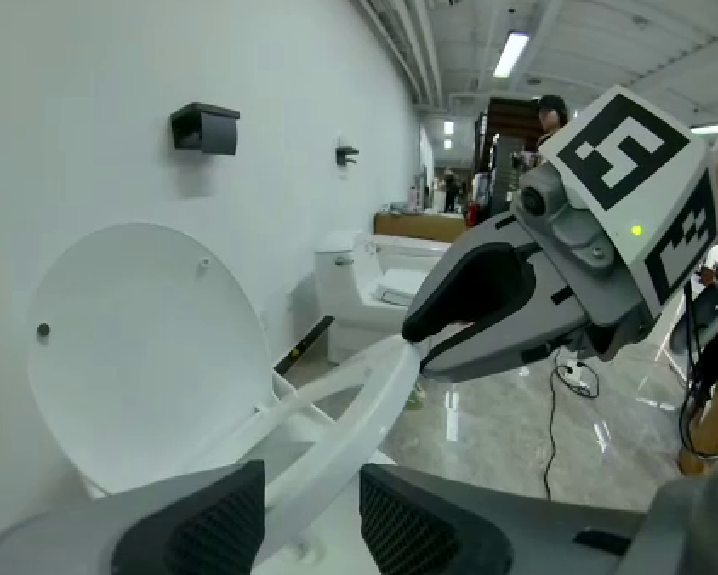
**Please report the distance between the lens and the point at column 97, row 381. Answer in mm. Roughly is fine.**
202 mm

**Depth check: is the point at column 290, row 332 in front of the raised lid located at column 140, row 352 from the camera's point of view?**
no

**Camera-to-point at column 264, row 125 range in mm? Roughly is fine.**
903 mm

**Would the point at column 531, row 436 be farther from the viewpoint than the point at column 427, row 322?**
yes

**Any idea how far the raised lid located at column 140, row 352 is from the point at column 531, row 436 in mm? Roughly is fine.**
1273 mm

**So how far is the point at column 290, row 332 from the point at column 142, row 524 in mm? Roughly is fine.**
1262 mm

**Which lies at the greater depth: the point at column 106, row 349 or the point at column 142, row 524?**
the point at column 106, row 349

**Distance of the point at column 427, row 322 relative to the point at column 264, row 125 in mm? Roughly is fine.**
1061 mm

